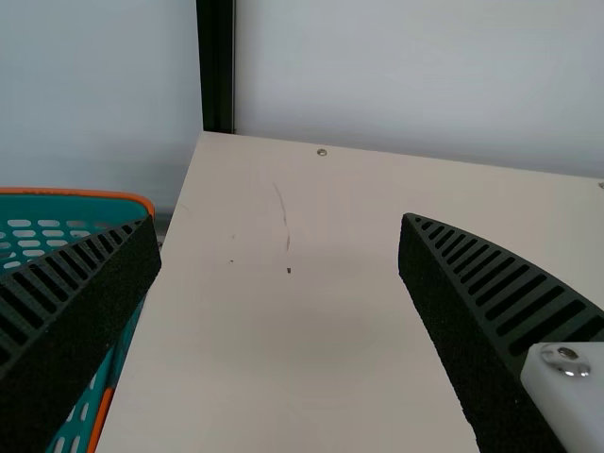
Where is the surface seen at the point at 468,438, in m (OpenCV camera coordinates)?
(0.132, 0.173, 0.289)

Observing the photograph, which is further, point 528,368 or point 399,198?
point 399,198

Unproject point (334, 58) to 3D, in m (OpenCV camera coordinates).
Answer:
(0.043, -0.215, 0.487)

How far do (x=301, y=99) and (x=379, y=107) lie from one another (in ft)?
0.379

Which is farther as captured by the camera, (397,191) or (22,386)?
(397,191)

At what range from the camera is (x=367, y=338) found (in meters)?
0.335

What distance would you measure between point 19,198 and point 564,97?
75.2 cm

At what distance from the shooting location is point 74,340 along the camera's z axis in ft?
0.285

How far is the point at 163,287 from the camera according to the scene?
1.114ft

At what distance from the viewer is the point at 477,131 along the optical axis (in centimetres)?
56.9

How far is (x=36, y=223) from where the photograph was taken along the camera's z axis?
0.478 m

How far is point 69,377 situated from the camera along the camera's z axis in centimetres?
8.6

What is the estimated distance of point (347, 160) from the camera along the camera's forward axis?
51.3 cm

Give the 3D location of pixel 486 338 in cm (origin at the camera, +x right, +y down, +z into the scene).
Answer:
(3.6, 2.3, 7.2)

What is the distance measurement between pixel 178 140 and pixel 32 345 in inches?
21.32

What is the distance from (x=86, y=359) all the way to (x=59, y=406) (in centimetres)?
1.2

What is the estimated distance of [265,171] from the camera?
473mm

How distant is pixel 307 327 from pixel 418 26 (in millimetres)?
390

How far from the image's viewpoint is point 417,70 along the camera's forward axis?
0.500m

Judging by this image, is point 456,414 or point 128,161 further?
point 128,161

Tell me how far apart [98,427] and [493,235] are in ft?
1.472

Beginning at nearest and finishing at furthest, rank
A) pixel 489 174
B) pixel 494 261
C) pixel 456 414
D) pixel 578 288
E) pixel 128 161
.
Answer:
1. pixel 494 261
2. pixel 456 414
3. pixel 578 288
4. pixel 489 174
5. pixel 128 161

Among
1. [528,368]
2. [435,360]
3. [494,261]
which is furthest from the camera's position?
[435,360]
